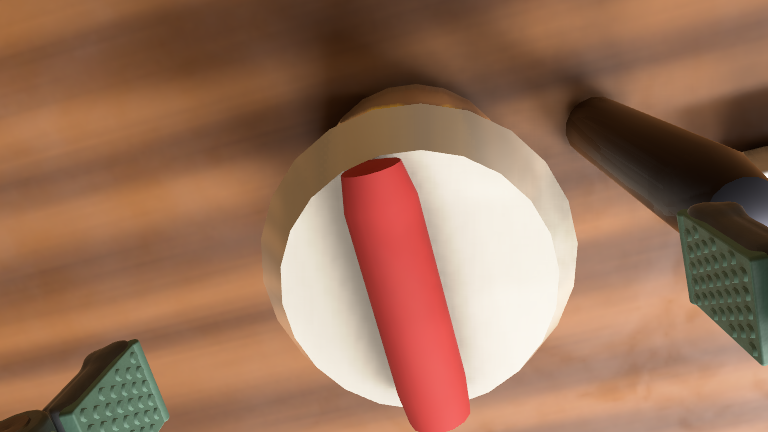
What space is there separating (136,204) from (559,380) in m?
0.231

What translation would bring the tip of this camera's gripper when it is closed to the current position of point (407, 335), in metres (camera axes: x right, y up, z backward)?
(0.000, -0.005, -0.003)

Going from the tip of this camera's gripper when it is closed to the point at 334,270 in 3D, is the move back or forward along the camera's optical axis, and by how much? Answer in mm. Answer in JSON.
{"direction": "forward", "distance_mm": 20}

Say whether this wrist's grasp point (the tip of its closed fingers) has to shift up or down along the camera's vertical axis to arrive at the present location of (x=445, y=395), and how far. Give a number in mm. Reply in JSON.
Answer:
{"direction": "down", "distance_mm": 22}

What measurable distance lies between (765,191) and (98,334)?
310 millimetres

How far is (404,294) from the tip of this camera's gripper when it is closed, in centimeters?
0.6

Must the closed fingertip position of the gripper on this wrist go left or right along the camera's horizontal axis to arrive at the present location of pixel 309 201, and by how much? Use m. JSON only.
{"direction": "left", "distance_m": 0.026}

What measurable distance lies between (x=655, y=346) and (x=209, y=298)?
0.228 metres

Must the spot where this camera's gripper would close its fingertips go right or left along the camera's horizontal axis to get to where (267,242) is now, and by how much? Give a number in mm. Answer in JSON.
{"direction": "left", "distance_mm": 41}

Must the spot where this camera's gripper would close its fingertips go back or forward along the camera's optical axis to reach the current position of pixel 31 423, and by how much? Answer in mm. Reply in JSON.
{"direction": "back", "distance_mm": 30}

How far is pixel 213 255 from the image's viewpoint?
32.8 centimetres

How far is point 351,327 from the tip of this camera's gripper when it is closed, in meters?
0.030

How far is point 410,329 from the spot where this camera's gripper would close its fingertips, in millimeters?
4

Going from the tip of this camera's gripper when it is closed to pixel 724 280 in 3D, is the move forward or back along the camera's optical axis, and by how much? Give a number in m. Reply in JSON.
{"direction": "back", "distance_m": 0.031}

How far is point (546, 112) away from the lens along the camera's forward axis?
0.991 feet

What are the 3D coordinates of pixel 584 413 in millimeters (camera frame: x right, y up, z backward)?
(106, -104, -347)

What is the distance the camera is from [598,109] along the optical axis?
0.274 metres

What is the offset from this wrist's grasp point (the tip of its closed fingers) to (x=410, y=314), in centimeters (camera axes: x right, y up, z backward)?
(0.1, 0.1, -0.2)

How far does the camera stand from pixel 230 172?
12.42 inches

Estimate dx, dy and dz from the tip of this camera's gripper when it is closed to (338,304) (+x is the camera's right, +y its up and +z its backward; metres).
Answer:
(-0.019, 0.001, -0.023)
